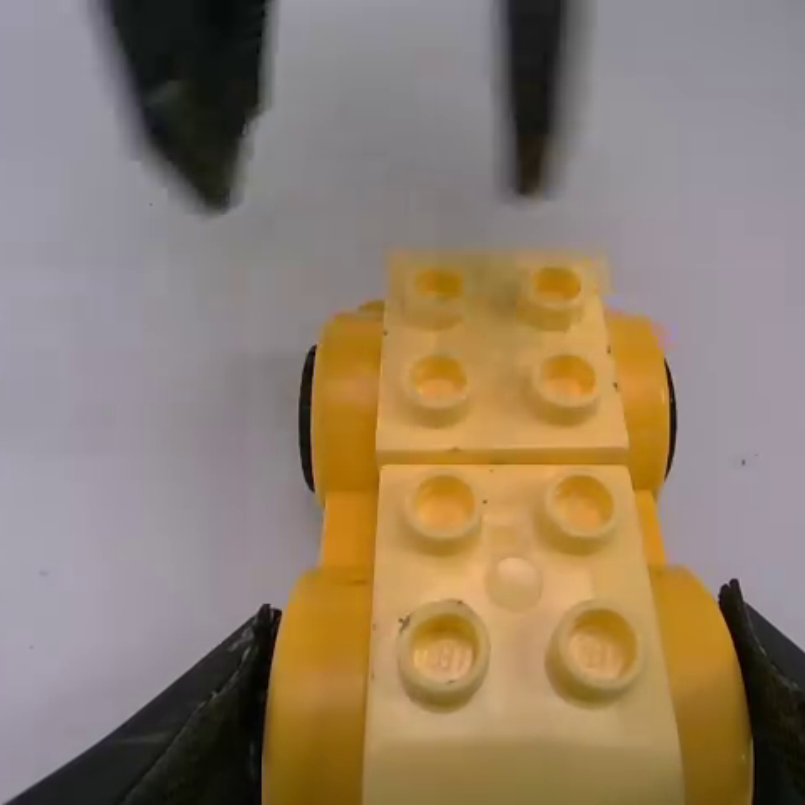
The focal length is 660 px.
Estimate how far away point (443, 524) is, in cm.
7.9
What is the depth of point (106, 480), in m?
0.125
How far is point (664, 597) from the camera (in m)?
0.079
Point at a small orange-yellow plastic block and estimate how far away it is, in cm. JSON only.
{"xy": [517, 691], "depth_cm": 6.7}
